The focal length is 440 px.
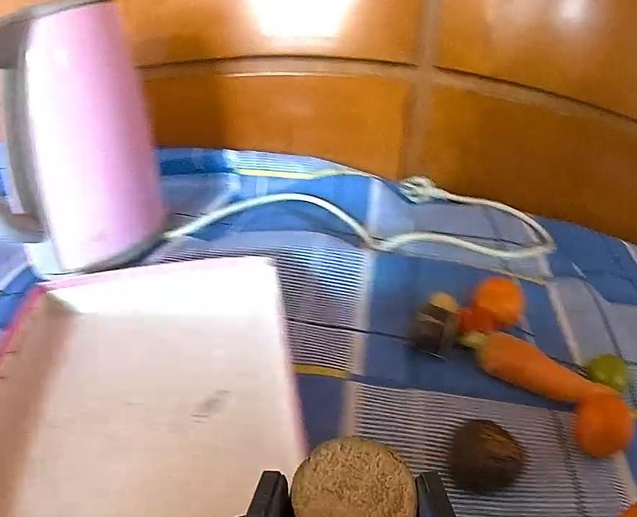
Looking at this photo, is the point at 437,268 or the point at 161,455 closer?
the point at 161,455

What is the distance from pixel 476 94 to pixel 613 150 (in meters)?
0.193

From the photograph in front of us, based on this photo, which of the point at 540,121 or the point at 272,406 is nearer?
the point at 272,406

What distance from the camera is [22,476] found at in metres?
0.179

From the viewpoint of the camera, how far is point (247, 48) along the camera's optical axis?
0.470m

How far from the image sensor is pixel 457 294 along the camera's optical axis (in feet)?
1.109

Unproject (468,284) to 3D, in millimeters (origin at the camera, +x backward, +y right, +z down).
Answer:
(-351, 123, 18)

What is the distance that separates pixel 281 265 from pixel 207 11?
33.3 centimetres

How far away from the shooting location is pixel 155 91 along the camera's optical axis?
50.0 cm

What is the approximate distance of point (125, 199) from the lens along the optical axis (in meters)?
0.353

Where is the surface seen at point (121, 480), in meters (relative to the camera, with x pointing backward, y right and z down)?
(-0.185, -0.102, 0.105)

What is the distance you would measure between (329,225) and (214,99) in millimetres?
219

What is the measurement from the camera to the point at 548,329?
319mm

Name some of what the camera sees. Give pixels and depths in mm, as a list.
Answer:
- green fruit (609, 371): 246 mm
- pink kettle (78, 131): 302 mm
- halved brown fruit (353, 502): 96 mm
- carrot (538, 365): 253 mm

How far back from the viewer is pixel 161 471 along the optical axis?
19.2cm

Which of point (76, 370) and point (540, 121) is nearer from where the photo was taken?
point (76, 370)

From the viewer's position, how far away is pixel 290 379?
21.0cm

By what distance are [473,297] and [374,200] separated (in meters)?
0.184
